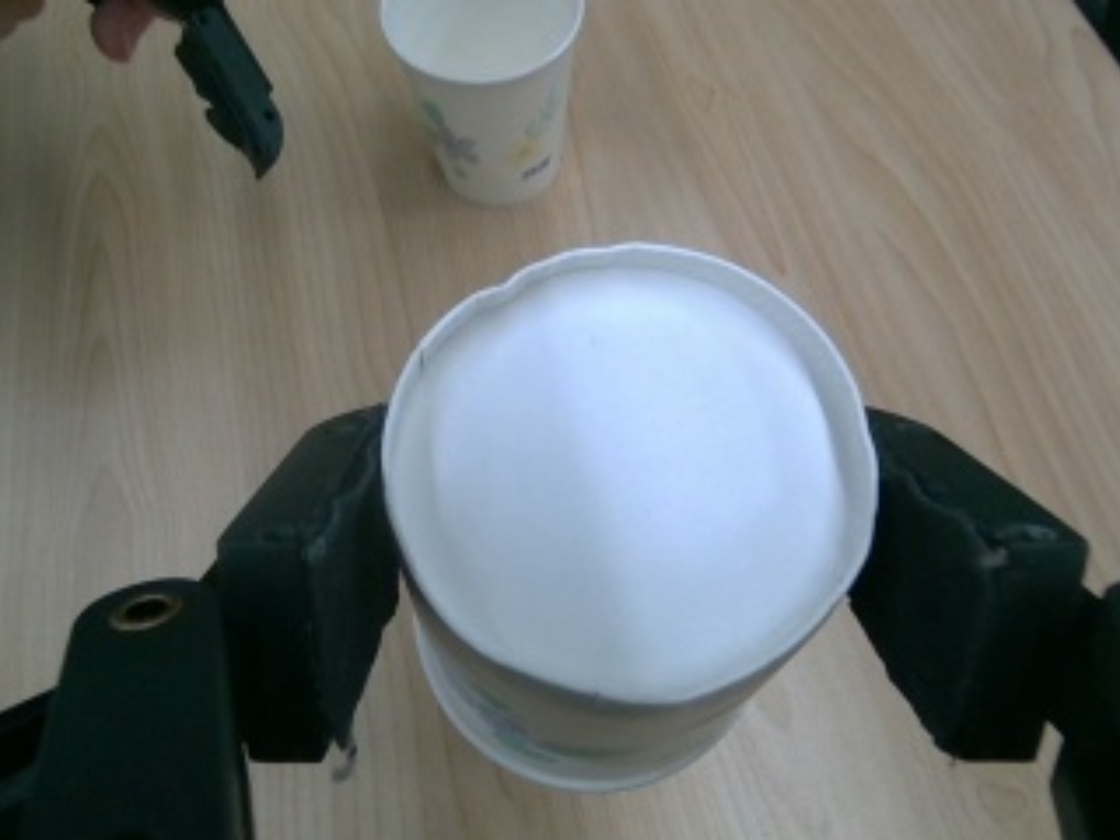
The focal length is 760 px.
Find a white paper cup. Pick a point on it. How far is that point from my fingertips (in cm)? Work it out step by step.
Where the fingertips would meet: at (611, 464), depth ≈ 11.2 cm
White paper cup: at (631, 463), depth ≈ 8.3 cm
Forward = object depth − fingertip depth = 8.3 − 11.2 = -2.9 cm
Right of the fingertips ≈ 0.0 cm
Down from the fingertips ≈ -0.2 cm
Straight-line distance = √(forward² + right² + down²) = √((-2.9)² + 0.0² + (-0.2)²) = 2.9 cm
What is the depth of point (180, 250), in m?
0.330
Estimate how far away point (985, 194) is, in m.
0.327
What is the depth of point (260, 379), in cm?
30.5
